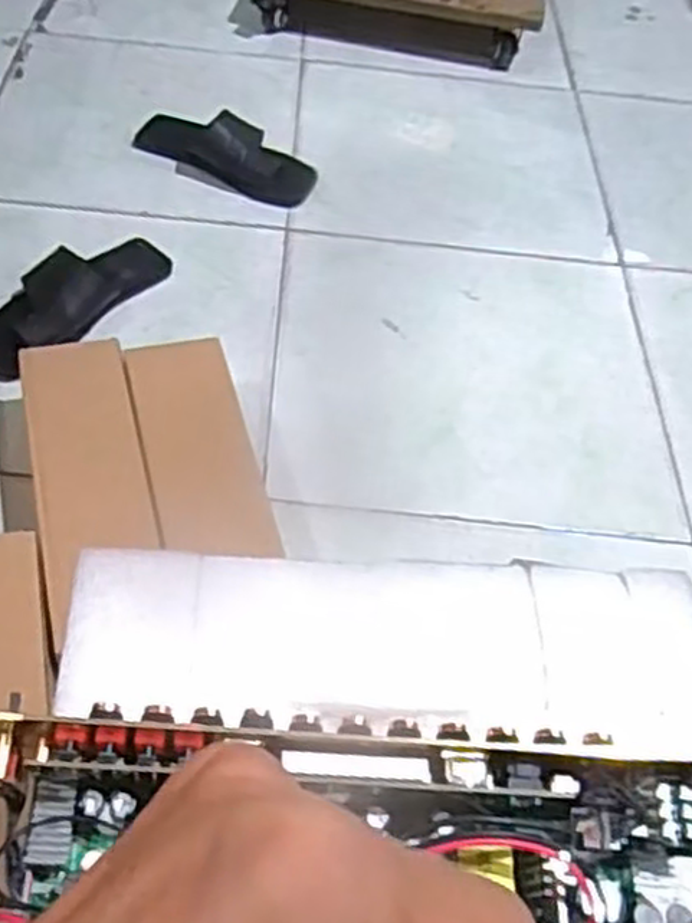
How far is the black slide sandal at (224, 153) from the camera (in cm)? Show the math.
Opposite edges: (150, 117), (313, 188)
Physical span ≈ 21.8 cm
Apparent span = √((313 − 150)² + (188 − 117)²) = 178 px
Focal length ≈ 930 px
Depth = focal length × physical span ÷ apparent span = 930 × 21.8 ÷ 178 = 113.9 cm
